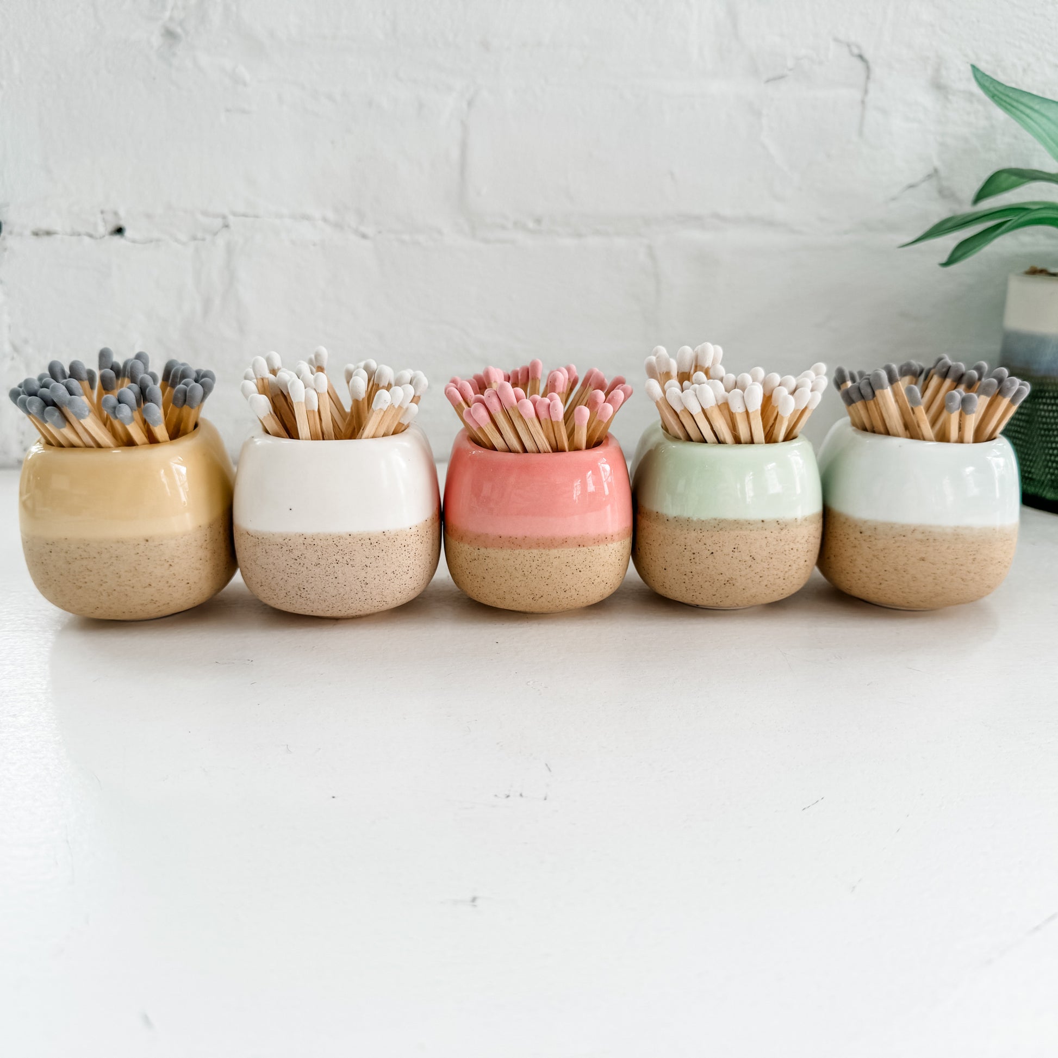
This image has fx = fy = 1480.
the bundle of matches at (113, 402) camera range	424 millimetres
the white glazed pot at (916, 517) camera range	449 millimetres
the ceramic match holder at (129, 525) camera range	431 millimetres
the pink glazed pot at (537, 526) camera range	442 millimetres
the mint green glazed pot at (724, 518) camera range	447 millimetres
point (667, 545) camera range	457 millimetres
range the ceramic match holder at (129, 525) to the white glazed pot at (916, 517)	235 millimetres
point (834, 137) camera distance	597 millimetres
